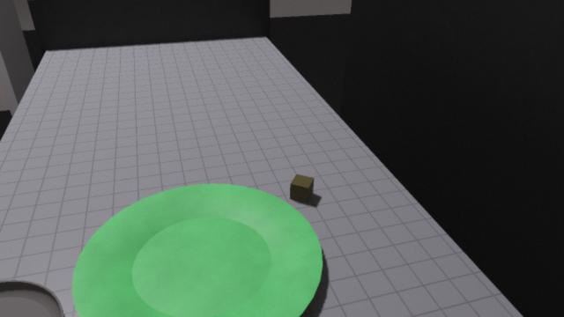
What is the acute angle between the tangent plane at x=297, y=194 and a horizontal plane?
roughly 90°
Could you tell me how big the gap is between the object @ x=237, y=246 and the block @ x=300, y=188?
roughly 0.023 m
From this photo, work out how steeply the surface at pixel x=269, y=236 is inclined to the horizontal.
roughly 18°
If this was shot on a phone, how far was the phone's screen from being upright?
roughly 32°
